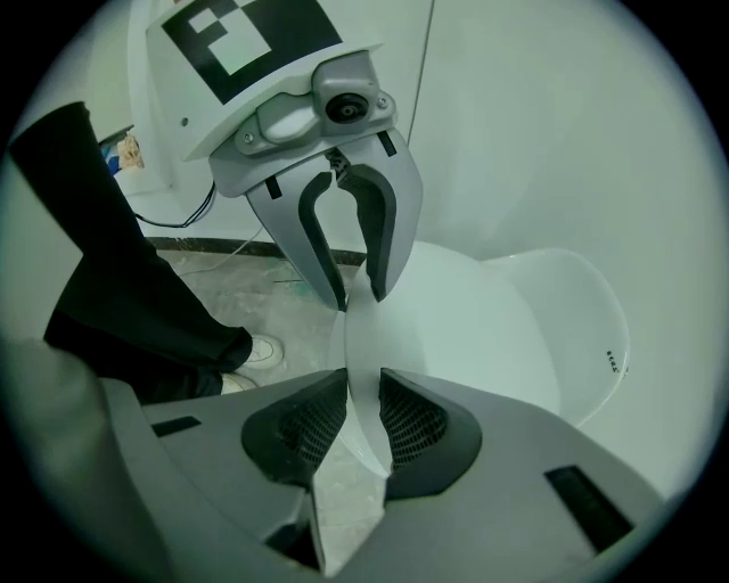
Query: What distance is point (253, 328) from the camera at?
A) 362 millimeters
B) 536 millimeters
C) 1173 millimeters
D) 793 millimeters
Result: B
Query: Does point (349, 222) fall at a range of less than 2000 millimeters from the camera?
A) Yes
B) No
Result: A
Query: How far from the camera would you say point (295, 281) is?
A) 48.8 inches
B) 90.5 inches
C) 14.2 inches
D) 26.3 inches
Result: D
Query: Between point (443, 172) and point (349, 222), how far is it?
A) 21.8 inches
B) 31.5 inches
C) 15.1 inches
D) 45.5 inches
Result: C
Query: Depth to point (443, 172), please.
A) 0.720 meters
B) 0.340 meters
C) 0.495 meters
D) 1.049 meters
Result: C
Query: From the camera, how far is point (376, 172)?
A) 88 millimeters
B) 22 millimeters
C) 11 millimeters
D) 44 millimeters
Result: A
